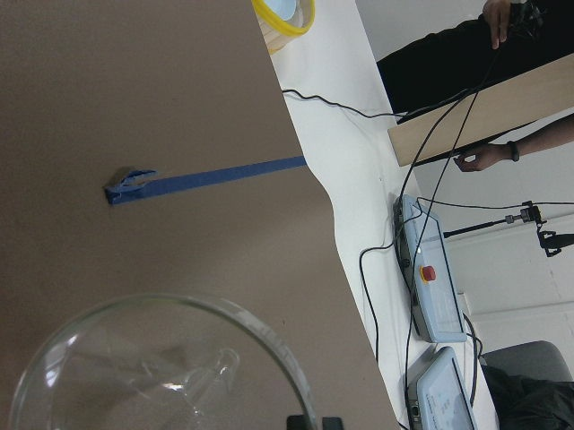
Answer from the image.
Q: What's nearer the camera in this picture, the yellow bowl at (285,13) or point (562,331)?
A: The yellow bowl at (285,13).
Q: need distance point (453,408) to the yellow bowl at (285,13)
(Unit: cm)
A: Approx. 69.5cm.
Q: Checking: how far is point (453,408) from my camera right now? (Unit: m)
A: Approx. 0.727m.
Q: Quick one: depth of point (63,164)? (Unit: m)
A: Approx. 0.210m.
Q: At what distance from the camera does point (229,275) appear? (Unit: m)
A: Approx. 0.281m.
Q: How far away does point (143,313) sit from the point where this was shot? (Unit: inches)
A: Approx. 8.6in.
